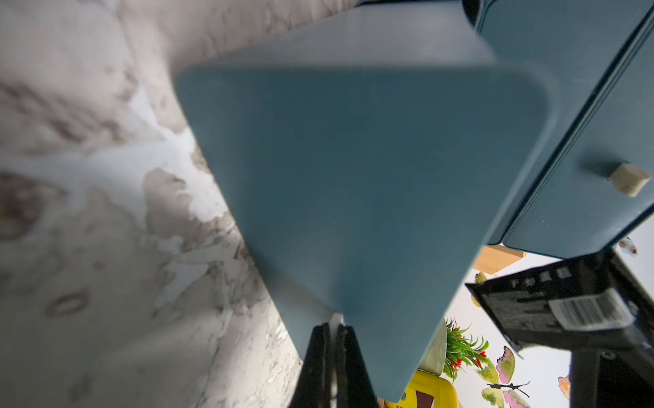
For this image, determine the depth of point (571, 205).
I'd estimate 18 cm.
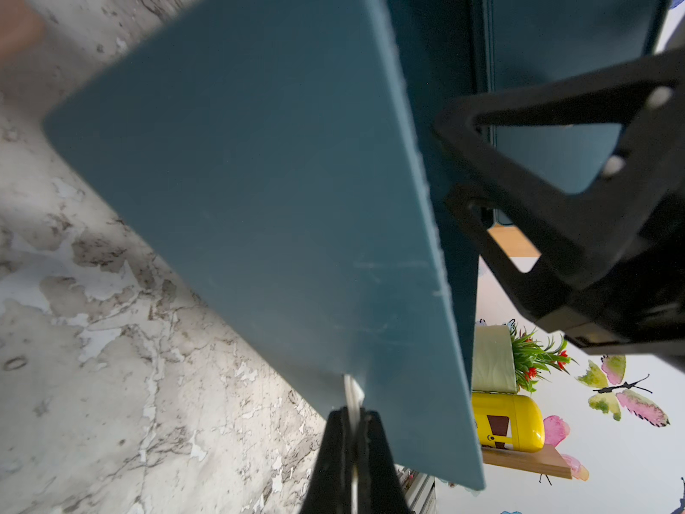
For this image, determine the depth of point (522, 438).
I'd estimate 40 cm.
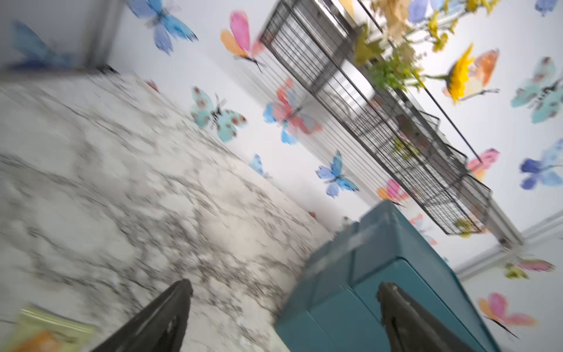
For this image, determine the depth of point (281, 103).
I'd estimate 50 cm.
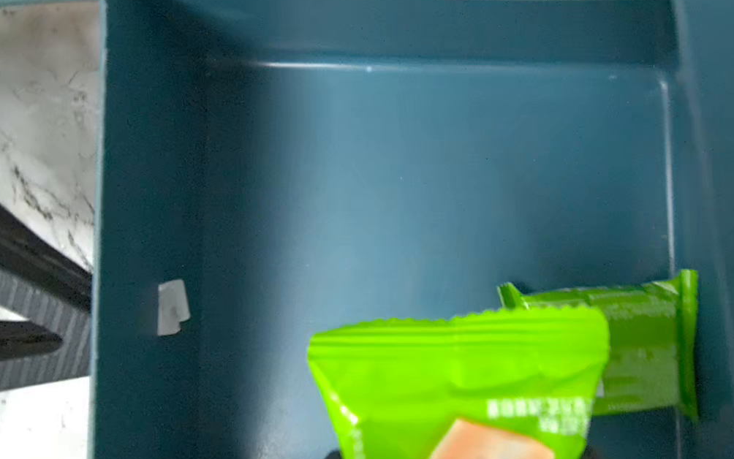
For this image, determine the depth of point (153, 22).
I'd estimate 17 cm.
